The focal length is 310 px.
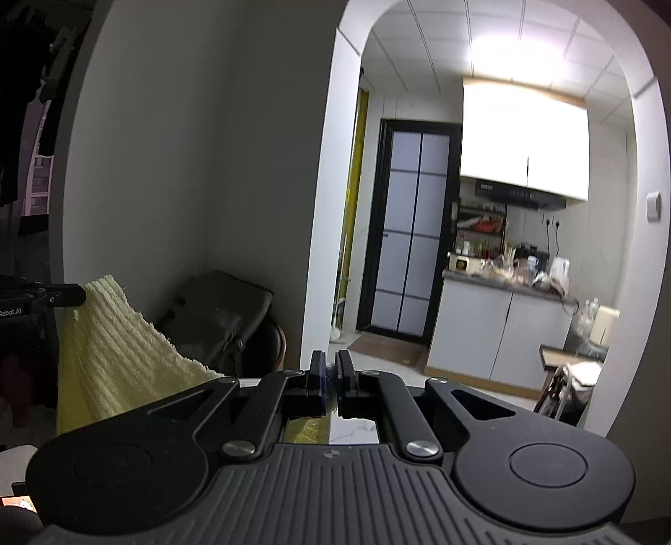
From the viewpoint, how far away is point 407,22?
4.115 ft

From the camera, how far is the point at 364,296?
2.84 metres

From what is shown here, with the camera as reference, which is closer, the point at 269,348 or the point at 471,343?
the point at 269,348

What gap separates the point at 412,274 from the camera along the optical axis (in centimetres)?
264.9

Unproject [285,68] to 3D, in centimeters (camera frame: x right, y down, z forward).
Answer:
(-16.9, -77.1, 91.2)

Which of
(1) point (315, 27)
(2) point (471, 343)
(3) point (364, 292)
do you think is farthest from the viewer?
(3) point (364, 292)

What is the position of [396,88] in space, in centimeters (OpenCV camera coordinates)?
(55.6, -169.6, 228.2)

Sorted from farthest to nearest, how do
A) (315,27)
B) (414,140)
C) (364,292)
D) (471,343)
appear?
(364,292)
(414,140)
(471,343)
(315,27)

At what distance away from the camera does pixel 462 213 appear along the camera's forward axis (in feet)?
7.44

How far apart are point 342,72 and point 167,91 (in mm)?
617

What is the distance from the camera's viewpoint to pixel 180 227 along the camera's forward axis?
3.374ft

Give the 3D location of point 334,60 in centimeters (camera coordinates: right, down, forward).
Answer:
(0.5, -75.8, 86.0)

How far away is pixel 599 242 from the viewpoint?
5.969ft

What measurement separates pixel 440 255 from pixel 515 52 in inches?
68.07

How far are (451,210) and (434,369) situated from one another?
1270 mm

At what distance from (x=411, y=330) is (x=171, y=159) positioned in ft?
7.79

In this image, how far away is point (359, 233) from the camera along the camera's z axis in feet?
9.00

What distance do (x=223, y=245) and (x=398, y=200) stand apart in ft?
6.04

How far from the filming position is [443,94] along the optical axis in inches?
86.55

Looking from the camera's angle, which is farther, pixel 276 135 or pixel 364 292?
pixel 364 292

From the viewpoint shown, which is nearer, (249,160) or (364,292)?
(249,160)

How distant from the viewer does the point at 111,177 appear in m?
0.73

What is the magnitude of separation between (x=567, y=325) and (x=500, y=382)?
0.64 metres
